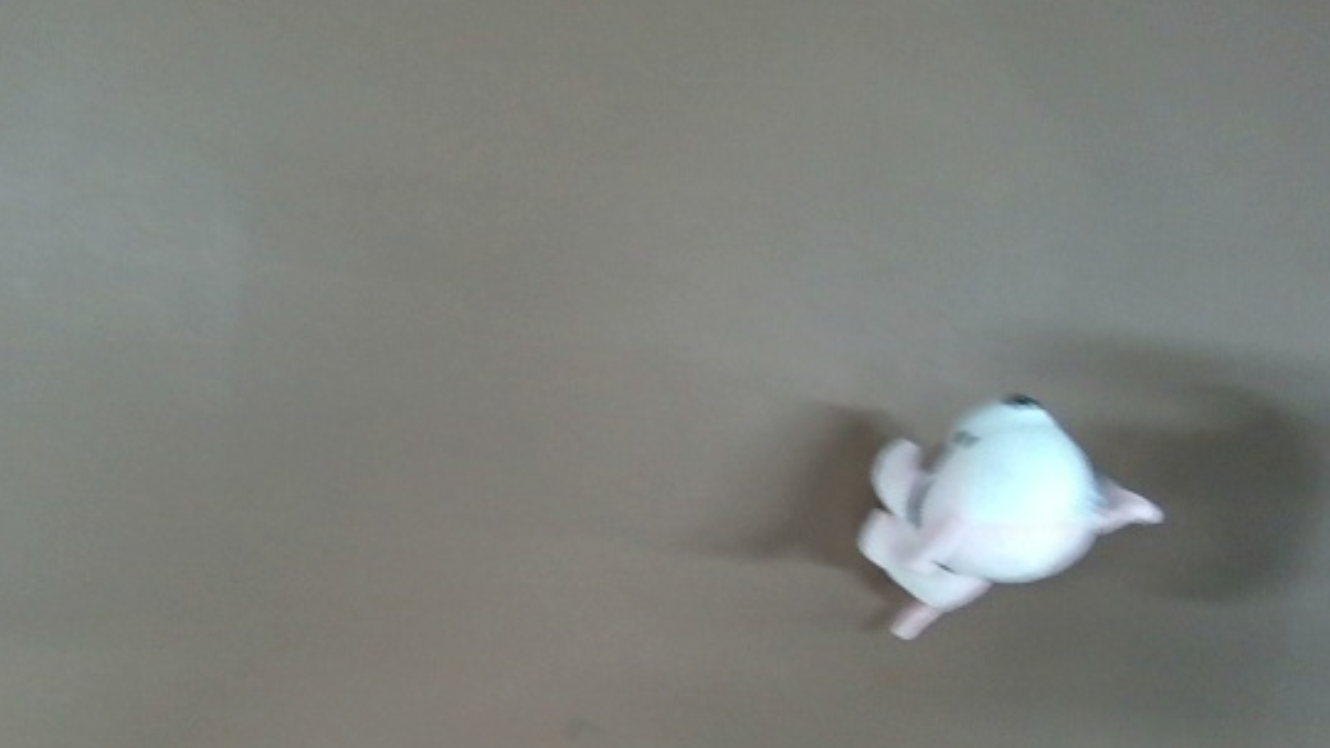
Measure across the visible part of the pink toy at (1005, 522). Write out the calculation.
True size ≈ 10.4 cm
Edge pixels: (960, 422), (1030, 578)
Size in pixels = √((1030 − 960)² + (578 − 422)²) = 171 px
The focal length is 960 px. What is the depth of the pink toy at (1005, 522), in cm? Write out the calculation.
Depth = focal length × true size / size in pixels = 960 × 10.4 / 171 = 58.4 cm
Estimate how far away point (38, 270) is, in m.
0.629
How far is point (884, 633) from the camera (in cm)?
73.0
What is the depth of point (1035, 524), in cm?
56.0
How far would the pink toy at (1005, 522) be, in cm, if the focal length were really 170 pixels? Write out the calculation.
Depth = focal length × true size / size in pixels = 170 × 10.4 / 171 = 10.3 cm
